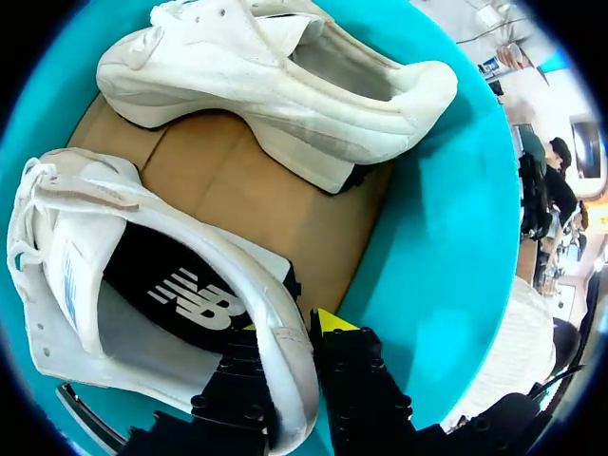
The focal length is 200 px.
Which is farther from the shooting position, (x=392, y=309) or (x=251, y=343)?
(x=392, y=309)

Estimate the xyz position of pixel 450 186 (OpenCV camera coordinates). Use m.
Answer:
(0.107, -0.033, 0.114)

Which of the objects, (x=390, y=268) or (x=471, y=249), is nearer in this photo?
(x=471, y=249)

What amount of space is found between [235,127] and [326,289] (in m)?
0.159

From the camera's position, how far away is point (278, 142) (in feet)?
0.442

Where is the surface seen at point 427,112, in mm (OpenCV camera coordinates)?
(62, -59, 71)

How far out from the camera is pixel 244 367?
6.4 centimetres

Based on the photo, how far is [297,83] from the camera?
6.9cm

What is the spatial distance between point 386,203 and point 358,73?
0.401ft

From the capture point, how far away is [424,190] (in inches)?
5.53

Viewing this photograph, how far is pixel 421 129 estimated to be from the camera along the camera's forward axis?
8.2 cm

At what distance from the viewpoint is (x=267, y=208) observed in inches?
6.08

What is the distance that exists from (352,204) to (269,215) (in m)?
0.076

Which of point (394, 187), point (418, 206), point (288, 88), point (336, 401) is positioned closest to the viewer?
point (336, 401)

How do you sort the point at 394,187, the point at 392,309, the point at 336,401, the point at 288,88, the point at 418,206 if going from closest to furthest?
1. the point at 336,401
2. the point at 288,88
3. the point at 392,309
4. the point at 418,206
5. the point at 394,187

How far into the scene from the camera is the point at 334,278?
0.173 metres

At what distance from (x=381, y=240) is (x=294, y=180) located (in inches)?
3.56

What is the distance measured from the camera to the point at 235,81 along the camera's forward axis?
0.070 m

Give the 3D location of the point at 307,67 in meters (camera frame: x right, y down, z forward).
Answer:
(0.004, -0.129, 0.118)

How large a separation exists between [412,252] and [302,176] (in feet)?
0.337

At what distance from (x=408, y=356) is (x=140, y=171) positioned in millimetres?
234

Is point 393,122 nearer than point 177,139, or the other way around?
point 393,122

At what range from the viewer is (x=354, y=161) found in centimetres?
12.9
